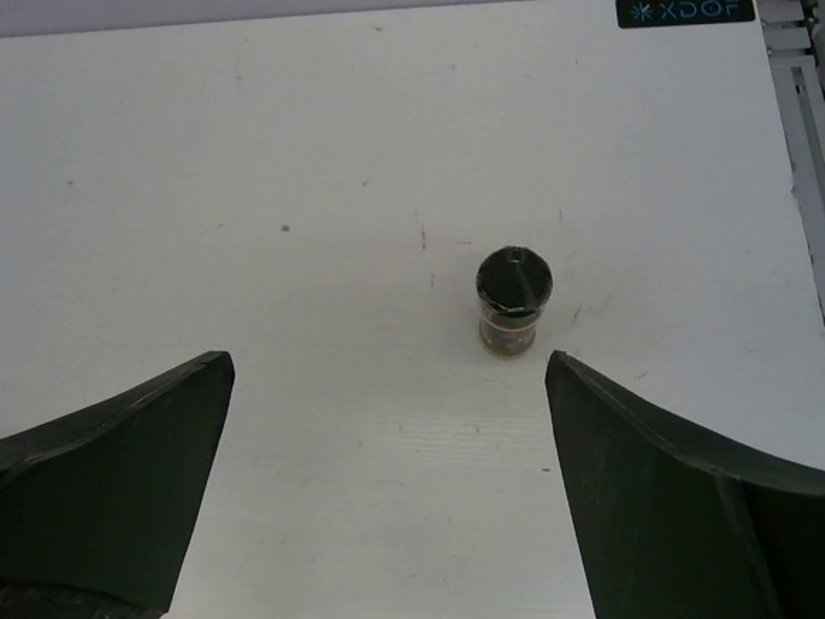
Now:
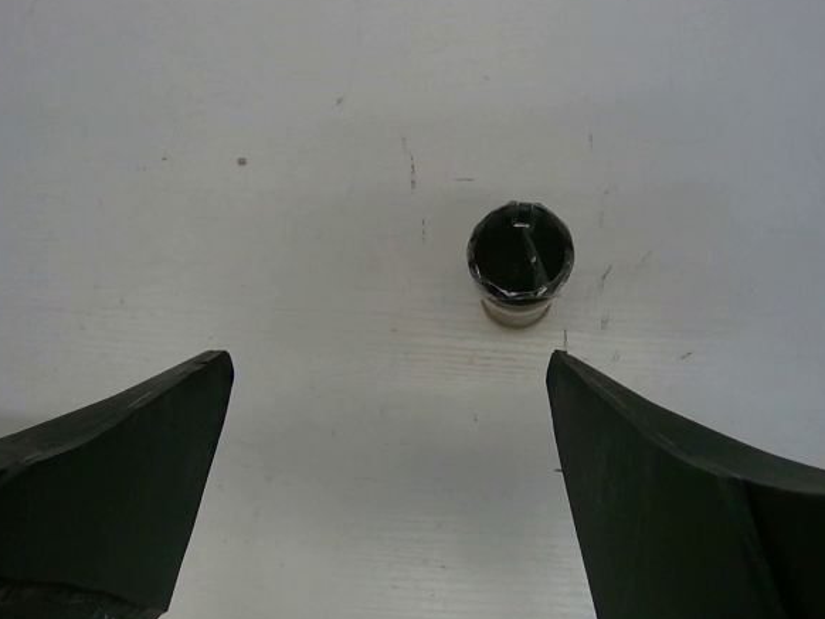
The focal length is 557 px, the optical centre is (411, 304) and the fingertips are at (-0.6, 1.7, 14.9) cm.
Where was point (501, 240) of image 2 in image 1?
[500, 271]
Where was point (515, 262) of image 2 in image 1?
[511, 287]
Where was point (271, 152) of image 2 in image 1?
[309, 221]
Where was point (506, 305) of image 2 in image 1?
[505, 319]
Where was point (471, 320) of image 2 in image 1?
[472, 351]
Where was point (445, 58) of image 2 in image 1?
[448, 153]
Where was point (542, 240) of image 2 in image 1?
[529, 271]
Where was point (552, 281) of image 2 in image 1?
[538, 298]
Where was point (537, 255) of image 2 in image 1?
[527, 282]
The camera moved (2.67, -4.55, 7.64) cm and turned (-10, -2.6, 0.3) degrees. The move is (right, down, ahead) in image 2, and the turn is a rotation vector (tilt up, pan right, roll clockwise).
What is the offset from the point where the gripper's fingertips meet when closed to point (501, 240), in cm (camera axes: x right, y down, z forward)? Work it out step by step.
Same point in image 1: (500, 271)
Lens distortion: small
With the camera's turn undone = (500, 271) rotated by (10, 2.6, -0.3) degrees = (528, 170)
Parallax in y = 170 − 240 = -70 px
Pixels from centre = 170 − 304 = -134 px
Depth = (focal length × move down − pixels from centre × move ahead) / parallax = (557 × (-4.55) − (-134) × 7.64) / (-70) = (-2534.35 − (-1023.76)) / (-70) = -1510.59 / (-70) = 21.6 cm
Right of the camera = (x − centre x) × depth / focal length = (501 − 411) × 21.6 / 557 = 3.5 cm
Down from the camera = (y − centre y) × depth / focal length = (240 − 304) × 21.6 / 557 = -2.5 cm
Offset = (right, down, depth) − fingertips = (3.5, -2.5, 21.6) − (-0.6, 1.7, 14.9) = (4.1, -4.2, 6.7) cm
Would the fingertips close on that exact spot? no
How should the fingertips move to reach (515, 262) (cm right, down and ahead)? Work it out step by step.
Same point in image 1: (511, 287)
Lens distortion: small
With the camera's turn undone = (511, 287) rotated by (10, 2.6, -0.3) degrees = (539, 187)
Parallax in y = 187 − 262 = -75 px
Pixels from centre = 187 − 304 = -117 px
Depth = (focal length × move down − pixels from centre × move ahead) / parallax = (557 × (-4.55) − (-117) × 7.64) / (-75) = (-2534.35 − (-893.88)) / (-75) = -1640.47 / (-75) = 21.9 cm
Right of the camera = (x − centre x) × depth / focal length = (515 − 411) × 21.9 / 557 = 4.1 cm
Down from the camera = (y − centre y) × depth / focal length = (262 − 304) × 21.9 / 557 = -1.7 cm
Offset = (right, down, depth) − fingertips = (4.1, -1.7, 21.9) − (-0.6, 1.7, 14.9) = (4.7, -3.4, 7.0) cm
Would the fingertips close on that exact spot? no
